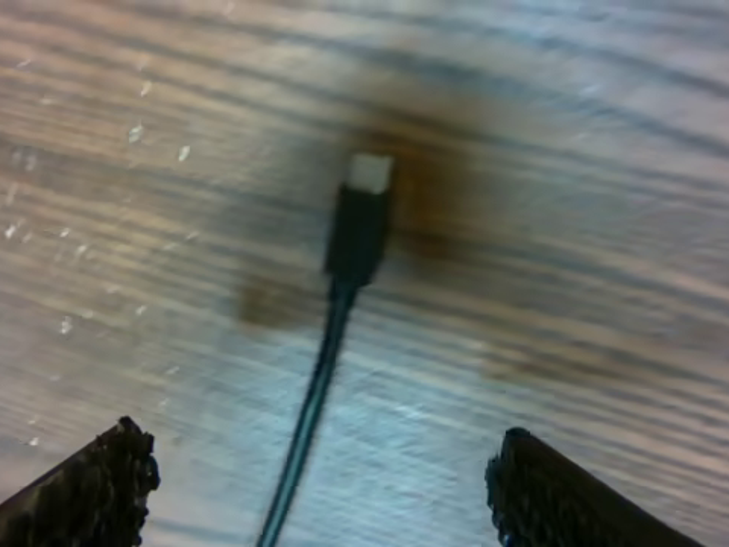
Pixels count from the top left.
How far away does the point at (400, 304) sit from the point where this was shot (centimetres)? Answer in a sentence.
The camera is 11.5 cm from the point at (400, 304).
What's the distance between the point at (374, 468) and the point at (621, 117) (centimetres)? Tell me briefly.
About 9.8 cm apart.
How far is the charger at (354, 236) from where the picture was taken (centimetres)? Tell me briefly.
Somewhere near 10.7 cm.
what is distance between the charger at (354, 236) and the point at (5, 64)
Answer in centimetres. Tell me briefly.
roughly 9.5 cm
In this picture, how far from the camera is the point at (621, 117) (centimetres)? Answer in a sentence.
Its depth is about 9.9 cm.
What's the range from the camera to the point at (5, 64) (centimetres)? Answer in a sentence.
It's roughly 11.2 cm from the lens.
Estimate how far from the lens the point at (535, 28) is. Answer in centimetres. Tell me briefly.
Looks like 9.7 cm.
